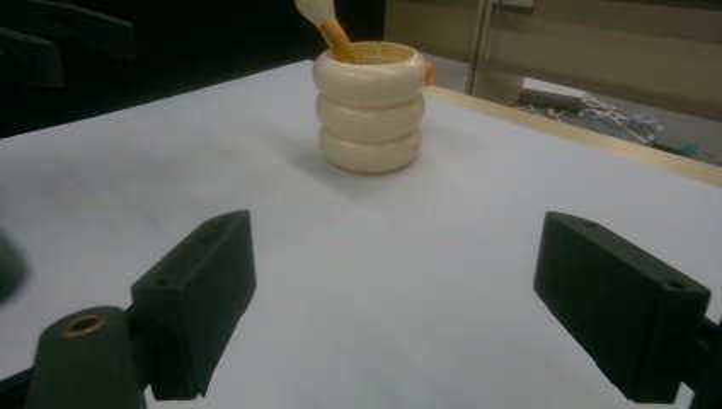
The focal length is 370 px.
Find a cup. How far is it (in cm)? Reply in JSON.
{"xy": [370, 106], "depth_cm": 30.8}
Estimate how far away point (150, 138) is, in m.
0.407
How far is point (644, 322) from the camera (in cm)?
6.7
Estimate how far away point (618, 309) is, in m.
0.072
